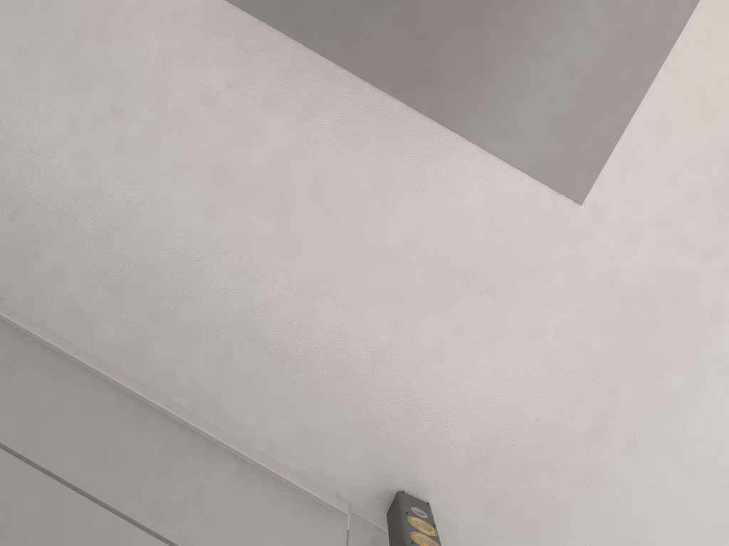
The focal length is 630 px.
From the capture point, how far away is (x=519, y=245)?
2.64 metres

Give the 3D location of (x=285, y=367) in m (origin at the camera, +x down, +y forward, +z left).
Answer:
(0.39, 2.64, 0.33)

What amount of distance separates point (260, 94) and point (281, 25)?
30cm

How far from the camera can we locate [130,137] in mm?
2641

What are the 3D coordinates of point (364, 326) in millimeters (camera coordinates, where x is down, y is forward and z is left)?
(225, 2640, 1)

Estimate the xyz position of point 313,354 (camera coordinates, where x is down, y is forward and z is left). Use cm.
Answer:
(34, 264, 21)

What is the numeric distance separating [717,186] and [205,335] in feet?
7.32

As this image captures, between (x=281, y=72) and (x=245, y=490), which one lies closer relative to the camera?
(x=245, y=490)

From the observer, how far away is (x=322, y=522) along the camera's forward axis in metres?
2.32

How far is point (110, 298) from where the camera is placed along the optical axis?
2641 millimetres

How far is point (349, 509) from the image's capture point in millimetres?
2640

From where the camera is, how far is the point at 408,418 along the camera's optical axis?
264 centimetres

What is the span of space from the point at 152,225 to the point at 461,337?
1.37 m

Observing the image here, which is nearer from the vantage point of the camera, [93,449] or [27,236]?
[93,449]

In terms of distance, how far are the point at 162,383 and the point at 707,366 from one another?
228 cm

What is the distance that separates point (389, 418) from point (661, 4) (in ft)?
6.79

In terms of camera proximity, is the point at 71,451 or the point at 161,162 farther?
the point at 161,162

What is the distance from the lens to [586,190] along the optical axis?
264cm

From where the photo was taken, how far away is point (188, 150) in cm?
264

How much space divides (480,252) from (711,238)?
970 millimetres

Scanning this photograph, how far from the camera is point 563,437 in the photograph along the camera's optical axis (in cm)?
264

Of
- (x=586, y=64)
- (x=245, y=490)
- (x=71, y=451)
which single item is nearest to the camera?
(x=71, y=451)

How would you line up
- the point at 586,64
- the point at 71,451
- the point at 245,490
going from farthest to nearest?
the point at 586,64 → the point at 245,490 → the point at 71,451
